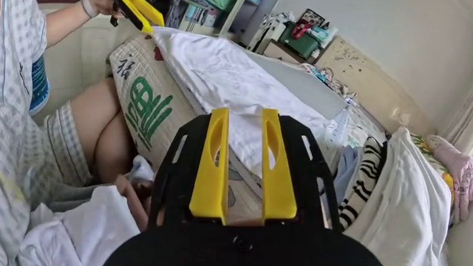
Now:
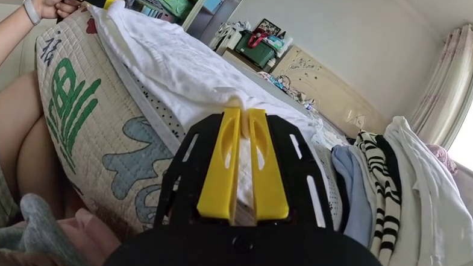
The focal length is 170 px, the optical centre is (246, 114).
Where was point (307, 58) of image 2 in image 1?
[351, 50]
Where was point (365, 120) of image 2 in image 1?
[409, 118]
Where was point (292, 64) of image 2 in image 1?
[336, 56]
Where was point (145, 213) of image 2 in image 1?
hidden
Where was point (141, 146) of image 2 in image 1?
hidden
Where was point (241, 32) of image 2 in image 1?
[285, 24]
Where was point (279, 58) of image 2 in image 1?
[324, 49]
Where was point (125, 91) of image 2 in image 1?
[188, 106]
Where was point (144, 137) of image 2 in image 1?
hidden
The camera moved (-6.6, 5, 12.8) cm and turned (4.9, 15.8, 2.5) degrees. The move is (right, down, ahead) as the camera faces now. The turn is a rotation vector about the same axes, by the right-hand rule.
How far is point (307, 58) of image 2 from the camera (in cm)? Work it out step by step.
Match in image 1: (351, 50)
Lens distortion: too large to triangulate
Depth by eye ~ 252.0 cm
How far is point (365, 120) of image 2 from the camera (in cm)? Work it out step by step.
Match in image 1: (409, 118)
Lens distortion: too large to triangulate
Depth by eye ~ 238.0 cm
